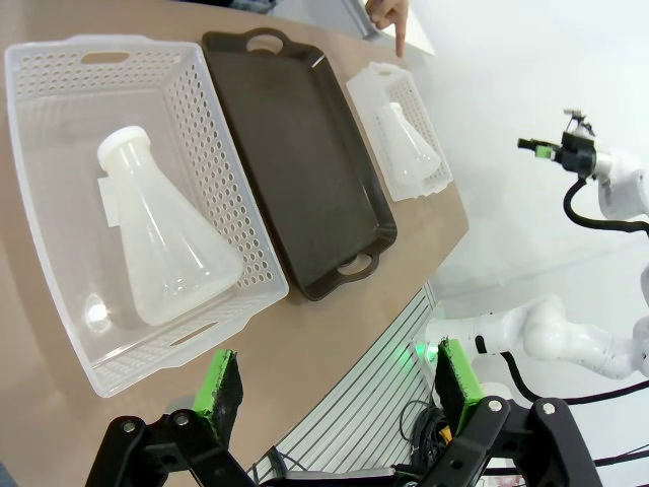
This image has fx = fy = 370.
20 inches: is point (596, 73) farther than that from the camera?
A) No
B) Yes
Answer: B
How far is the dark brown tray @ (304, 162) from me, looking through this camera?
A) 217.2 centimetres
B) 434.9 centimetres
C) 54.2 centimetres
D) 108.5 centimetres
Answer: C
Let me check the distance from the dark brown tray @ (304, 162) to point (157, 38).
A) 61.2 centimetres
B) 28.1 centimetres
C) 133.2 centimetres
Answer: B
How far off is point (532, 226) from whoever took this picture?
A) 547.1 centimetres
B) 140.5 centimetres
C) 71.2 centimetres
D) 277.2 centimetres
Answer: B
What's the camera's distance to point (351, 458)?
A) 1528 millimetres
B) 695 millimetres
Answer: B
